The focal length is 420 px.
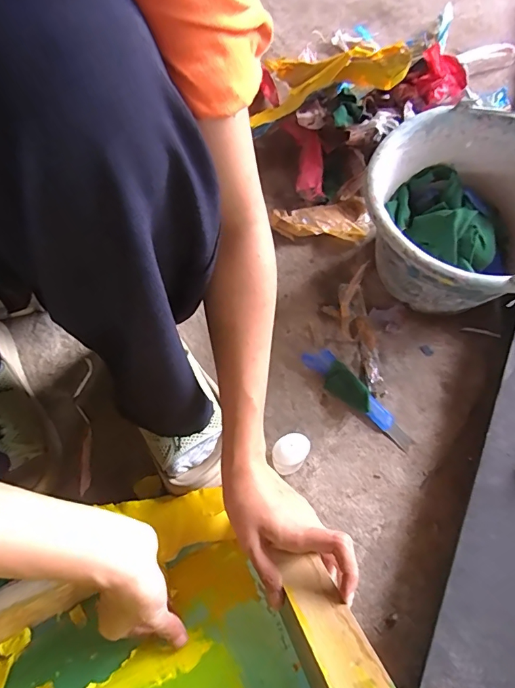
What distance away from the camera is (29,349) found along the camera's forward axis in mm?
562

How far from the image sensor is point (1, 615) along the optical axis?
410mm

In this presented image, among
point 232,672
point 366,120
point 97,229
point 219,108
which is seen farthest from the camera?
point 366,120

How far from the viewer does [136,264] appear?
0.727 feet

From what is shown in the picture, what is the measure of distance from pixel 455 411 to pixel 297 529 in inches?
11.68

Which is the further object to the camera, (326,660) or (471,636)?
(471,636)

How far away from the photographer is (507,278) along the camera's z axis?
415mm

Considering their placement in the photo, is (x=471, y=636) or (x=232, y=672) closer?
(x=232, y=672)

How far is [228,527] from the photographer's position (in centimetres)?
41.5

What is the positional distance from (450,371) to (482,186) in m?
0.25

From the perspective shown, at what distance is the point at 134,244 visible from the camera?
20.8cm

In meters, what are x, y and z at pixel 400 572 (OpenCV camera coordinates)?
(0.156, 0.249, 0.463)

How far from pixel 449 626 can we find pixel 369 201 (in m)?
0.43

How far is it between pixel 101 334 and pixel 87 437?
25.5 cm

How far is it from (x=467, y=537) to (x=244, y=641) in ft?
0.78

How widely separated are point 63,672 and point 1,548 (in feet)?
0.63

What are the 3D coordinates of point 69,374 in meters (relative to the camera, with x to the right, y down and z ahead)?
(-0.241, 0.040, 0.544)

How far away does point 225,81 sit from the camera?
21.4cm

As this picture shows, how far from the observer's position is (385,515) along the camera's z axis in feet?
1.57

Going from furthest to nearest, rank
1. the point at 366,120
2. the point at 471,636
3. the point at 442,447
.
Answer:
1. the point at 366,120
2. the point at 442,447
3. the point at 471,636

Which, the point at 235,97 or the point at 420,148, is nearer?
the point at 235,97

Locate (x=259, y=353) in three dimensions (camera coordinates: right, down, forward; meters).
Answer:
(0.002, 0.008, 0.349)

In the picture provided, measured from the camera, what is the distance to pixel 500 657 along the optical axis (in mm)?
387
